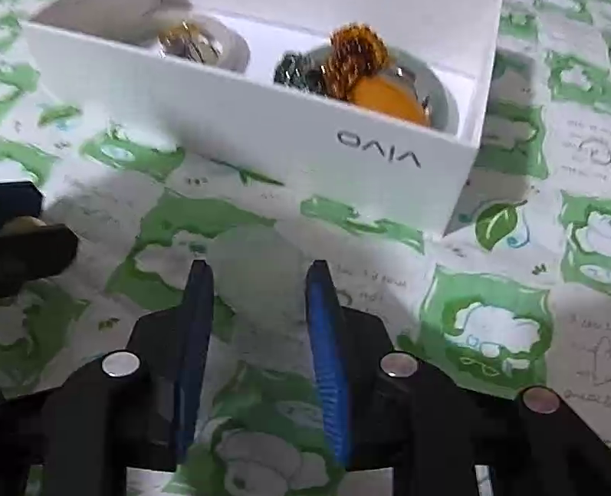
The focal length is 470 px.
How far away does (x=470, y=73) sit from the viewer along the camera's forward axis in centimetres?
19.7

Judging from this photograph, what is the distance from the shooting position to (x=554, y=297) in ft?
0.468

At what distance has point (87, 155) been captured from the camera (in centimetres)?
17.4

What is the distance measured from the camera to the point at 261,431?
0.402 ft

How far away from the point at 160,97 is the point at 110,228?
51 millimetres

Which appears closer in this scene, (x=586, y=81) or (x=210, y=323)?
(x=210, y=323)

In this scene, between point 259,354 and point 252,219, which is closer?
point 259,354

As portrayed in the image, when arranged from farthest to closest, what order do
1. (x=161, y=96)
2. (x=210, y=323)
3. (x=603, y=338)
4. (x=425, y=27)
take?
(x=425, y=27) > (x=161, y=96) > (x=603, y=338) > (x=210, y=323)

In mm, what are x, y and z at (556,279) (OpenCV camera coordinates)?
(86, 14, 146)

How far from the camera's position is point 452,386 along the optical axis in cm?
8.1

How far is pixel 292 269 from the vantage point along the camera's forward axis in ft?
0.482

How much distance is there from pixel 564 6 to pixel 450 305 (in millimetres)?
231

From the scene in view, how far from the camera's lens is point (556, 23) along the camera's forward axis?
0.230 meters

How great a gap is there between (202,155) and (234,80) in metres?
0.047

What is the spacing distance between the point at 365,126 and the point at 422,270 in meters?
0.050

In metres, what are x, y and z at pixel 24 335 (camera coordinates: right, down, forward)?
(-0.090, 0.032, 0.133)

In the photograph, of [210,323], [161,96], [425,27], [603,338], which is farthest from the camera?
[425,27]

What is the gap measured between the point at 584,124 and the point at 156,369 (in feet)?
0.660

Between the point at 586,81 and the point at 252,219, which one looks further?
the point at 586,81

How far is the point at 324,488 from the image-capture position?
114mm

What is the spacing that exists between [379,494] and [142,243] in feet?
0.357

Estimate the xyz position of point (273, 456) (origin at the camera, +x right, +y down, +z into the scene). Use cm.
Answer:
(-0.7, 5.7, 11.9)

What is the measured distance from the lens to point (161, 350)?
0.290 feet
